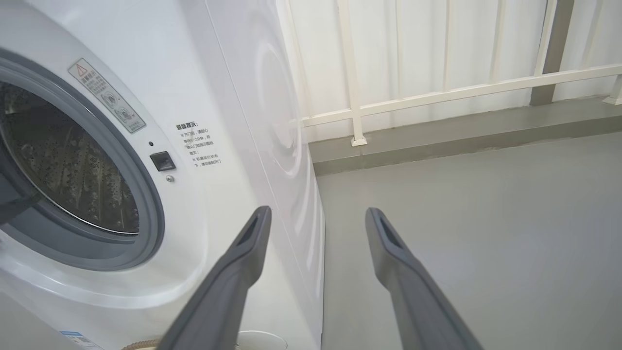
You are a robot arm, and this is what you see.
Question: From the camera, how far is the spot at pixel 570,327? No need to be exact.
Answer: roughly 40 centimeters

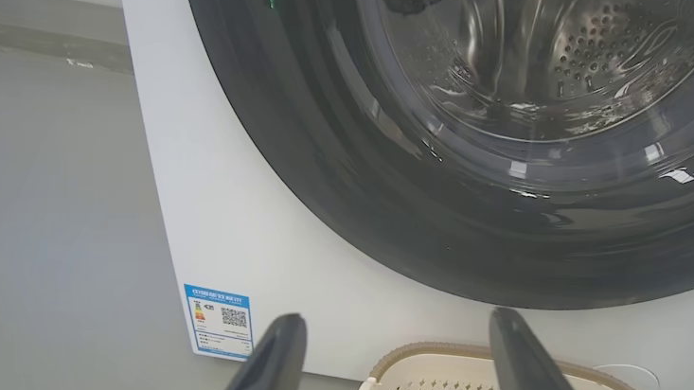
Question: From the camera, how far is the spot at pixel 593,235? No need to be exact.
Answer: roughly 34 centimeters

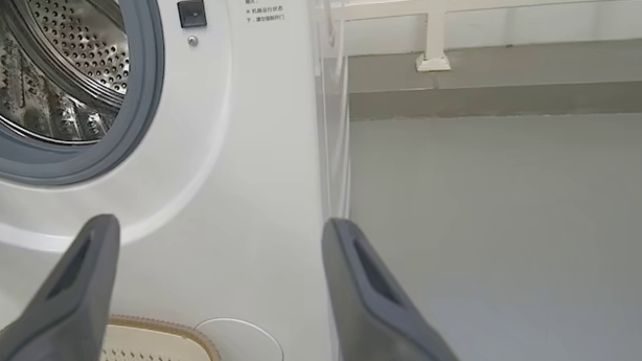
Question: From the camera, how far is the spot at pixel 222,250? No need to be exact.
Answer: roughly 50 centimeters

